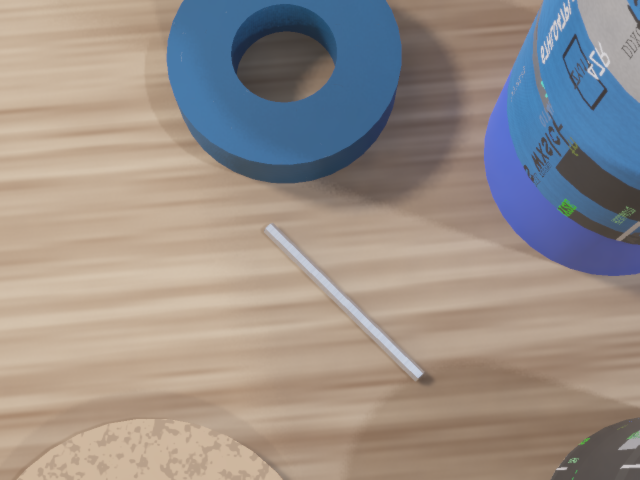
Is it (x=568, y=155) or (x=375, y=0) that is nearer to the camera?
(x=568, y=155)

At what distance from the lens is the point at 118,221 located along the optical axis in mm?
302

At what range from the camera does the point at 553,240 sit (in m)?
0.283

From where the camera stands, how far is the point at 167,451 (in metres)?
0.282

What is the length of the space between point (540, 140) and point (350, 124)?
0.215ft

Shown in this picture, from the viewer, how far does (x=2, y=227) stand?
0.990 ft

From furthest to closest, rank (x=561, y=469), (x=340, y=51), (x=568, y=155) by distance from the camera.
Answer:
(x=340, y=51) → (x=561, y=469) → (x=568, y=155)

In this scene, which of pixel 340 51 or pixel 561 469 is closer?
pixel 561 469

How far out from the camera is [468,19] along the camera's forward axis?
31.8 cm

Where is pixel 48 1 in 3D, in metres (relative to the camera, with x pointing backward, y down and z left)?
(-0.320, -0.078, 0.089)

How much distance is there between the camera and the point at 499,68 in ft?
1.029

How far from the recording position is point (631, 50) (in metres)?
0.180

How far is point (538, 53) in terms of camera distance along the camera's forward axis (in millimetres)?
229

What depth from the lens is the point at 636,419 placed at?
264 mm

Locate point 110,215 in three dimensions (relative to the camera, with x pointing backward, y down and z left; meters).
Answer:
(-0.303, -0.008, 0.065)

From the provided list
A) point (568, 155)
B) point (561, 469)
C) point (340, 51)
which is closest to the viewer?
point (568, 155)

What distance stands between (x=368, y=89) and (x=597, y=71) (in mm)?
105

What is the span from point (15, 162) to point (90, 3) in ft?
0.191

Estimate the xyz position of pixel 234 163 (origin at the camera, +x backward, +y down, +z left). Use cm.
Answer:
(-29.6, -2.3, 2.6)

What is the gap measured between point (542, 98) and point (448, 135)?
3.08 inches

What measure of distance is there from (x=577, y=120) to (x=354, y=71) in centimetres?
9.3

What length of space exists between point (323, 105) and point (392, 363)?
3.13 inches

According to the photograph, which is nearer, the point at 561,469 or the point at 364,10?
the point at 561,469
